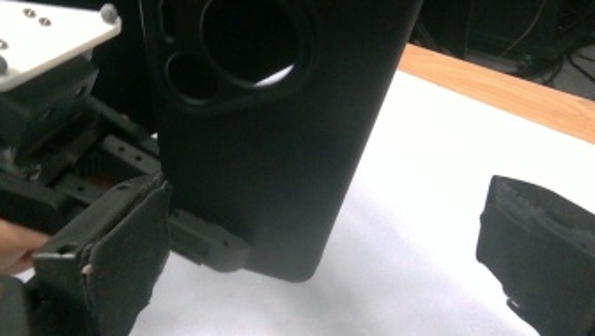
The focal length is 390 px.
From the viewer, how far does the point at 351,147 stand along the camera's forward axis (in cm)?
14.2

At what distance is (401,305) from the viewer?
10.84 inches

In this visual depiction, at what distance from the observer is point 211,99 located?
0.445 feet

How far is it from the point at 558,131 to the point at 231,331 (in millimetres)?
354

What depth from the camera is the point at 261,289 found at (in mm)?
303

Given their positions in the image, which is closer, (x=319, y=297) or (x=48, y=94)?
(x=48, y=94)

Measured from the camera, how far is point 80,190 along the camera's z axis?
171mm

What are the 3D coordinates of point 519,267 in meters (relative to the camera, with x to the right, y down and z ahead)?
(0.047, 0.021, 0.082)

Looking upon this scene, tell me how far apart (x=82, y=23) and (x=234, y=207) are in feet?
0.328

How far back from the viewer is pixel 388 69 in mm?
126

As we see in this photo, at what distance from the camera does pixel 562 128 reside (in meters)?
0.411

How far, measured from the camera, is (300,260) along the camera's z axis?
0.182 meters

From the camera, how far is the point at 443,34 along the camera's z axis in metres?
1.475

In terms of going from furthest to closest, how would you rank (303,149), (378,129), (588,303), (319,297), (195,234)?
(378,129), (319,297), (195,234), (303,149), (588,303)

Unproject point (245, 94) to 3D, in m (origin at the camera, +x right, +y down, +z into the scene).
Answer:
(-0.018, -0.025, 0.132)

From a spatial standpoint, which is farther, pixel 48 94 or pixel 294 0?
pixel 48 94

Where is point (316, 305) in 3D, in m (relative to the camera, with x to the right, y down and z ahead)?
(0.014, 0.102, 0.286)

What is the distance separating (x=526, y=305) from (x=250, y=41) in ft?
0.345

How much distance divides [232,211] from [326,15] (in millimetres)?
91

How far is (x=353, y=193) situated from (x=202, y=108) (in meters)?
0.247

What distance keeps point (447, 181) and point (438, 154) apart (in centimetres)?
3.8

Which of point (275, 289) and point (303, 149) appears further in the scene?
point (275, 289)

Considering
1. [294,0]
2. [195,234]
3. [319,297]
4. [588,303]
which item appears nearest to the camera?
[588,303]
